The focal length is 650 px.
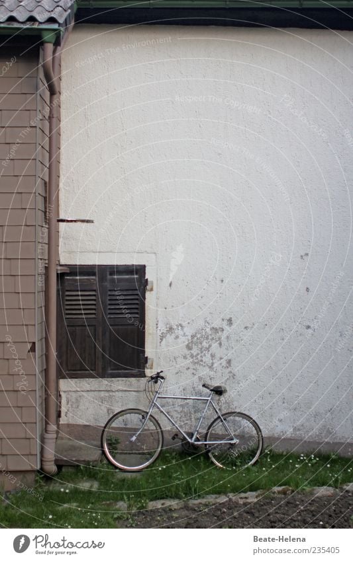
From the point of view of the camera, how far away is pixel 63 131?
6.70 m

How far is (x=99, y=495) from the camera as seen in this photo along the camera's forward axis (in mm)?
5719

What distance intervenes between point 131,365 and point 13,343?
1388 mm

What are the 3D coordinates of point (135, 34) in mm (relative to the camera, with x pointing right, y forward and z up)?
(-423, 6699, 2540)

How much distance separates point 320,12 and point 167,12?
155 cm

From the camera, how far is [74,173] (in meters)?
6.71

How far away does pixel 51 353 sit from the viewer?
20.4 feet

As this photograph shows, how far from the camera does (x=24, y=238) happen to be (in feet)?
19.3

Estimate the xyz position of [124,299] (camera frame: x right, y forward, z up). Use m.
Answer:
(-0.55, 6.78, -0.19)

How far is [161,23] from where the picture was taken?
6688mm

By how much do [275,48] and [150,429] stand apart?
4135mm

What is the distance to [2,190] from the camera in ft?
19.2

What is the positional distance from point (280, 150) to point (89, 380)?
3.12 m

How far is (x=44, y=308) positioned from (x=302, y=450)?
3.07 meters

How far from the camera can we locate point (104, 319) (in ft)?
22.2

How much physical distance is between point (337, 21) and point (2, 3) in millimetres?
3353

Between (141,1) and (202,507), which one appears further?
(141,1)

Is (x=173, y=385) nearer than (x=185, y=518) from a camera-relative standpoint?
No

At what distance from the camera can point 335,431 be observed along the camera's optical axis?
6.89 m

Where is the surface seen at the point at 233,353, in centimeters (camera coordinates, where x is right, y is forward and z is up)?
(60, 684, -77)

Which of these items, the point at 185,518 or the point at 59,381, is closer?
the point at 185,518
